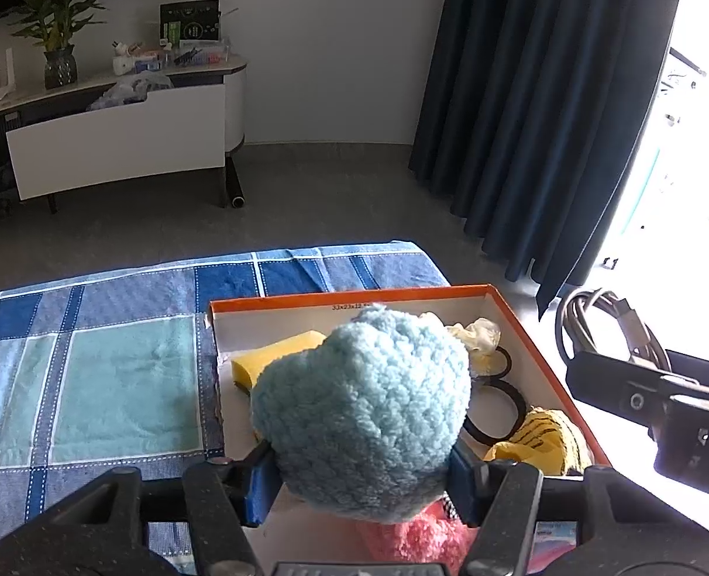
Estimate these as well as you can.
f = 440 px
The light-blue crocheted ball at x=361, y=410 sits 0.104 m from the camera.
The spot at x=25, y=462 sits 0.215 m from the camera.
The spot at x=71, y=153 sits 0.897 m from the camera.
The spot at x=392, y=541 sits 0.164 m from the camera.
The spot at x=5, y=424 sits 0.234 m from the camera.
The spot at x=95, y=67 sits 1.052 m from the camera.
